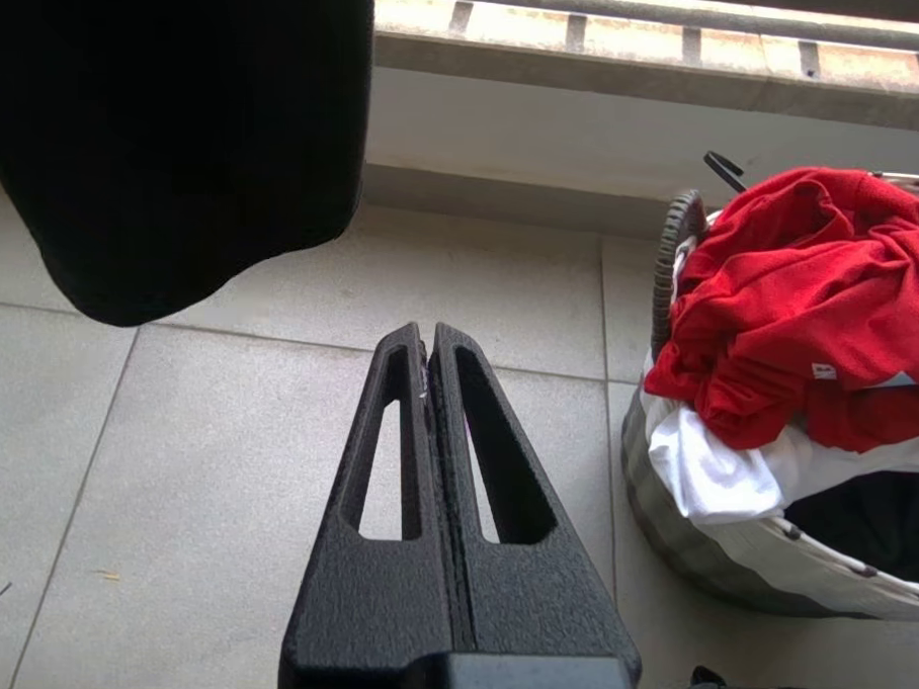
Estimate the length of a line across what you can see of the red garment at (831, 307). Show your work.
Physical size ~ 19.2 cm
Edges: (828, 445), (835, 170)
Size in pixels = sqrt((835 - 828)**2 + (445 - 170)**2) = 275 px
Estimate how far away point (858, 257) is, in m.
0.395
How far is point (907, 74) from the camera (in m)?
0.700
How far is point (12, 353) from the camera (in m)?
0.849
